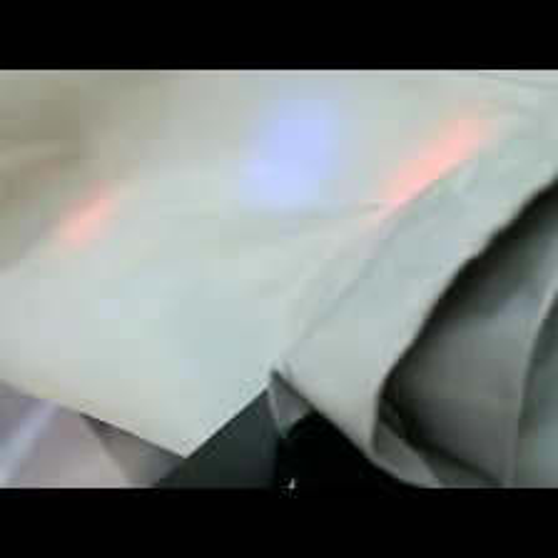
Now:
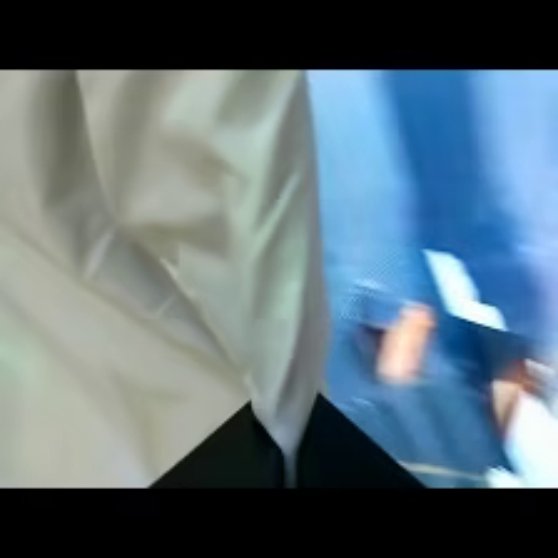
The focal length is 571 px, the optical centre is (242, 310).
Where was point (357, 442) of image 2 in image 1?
on the gripper
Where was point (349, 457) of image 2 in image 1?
on the gripper
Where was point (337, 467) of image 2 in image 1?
on the gripper
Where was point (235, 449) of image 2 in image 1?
on the gripper
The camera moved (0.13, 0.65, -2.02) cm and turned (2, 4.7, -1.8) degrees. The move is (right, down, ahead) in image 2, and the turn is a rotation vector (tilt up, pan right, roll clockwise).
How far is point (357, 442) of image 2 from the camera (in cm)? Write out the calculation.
Same point in image 1: it moves with the camera, so can't triangulate
Depth ≈ 12.2 cm
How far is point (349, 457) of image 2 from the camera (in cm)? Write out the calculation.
Same point in image 1: it moves with the camera, so can't triangulate
Depth ≈ 11.5 cm
